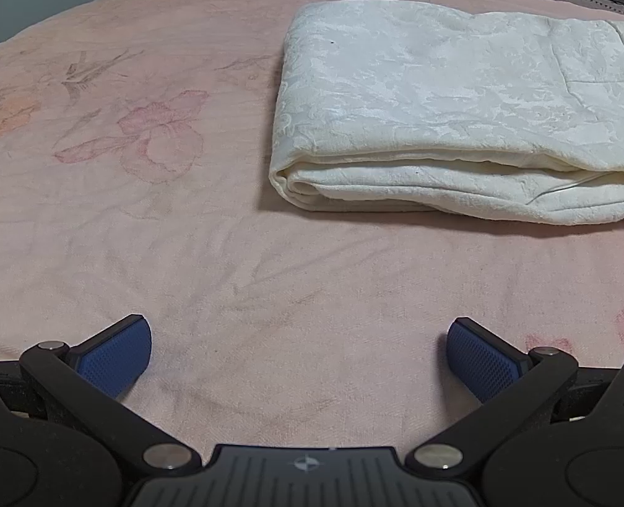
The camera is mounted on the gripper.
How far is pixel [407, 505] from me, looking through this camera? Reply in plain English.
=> Measured from the camera, pixel [407, 505] is 2.2 inches away.
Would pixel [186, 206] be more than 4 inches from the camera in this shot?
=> yes
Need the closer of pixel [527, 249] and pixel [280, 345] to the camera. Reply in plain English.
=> Between pixel [527, 249] and pixel [280, 345], the one more in the foreground is pixel [280, 345].
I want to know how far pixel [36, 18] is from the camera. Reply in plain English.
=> Measured from the camera, pixel [36, 18] is 34.0 inches away.
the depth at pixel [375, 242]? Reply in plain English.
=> Measured from the camera, pixel [375, 242] is 6.7 inches away.
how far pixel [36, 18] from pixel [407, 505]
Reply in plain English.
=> The actual distance between pixel [36, 18] and pixel [407, 505] is close to 47.5 inches.
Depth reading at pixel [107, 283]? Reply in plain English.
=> The estimated depth of pixel [107, 283] from the camera is 6.0 inches.
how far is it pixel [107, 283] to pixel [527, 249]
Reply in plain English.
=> Straight-line distance, pixel [107, 283] to pixel [527, 249]: 6.2 inches.
